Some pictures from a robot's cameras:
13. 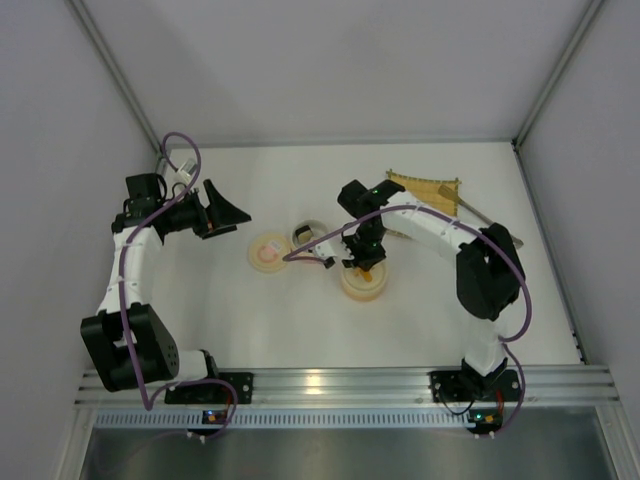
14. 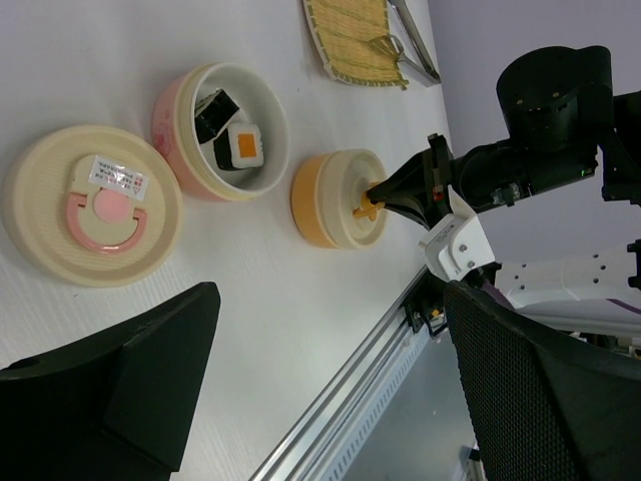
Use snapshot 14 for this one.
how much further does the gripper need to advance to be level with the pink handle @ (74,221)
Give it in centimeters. About 9.4 cm
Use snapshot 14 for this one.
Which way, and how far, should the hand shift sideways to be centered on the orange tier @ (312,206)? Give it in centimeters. Left by 1.8 cm
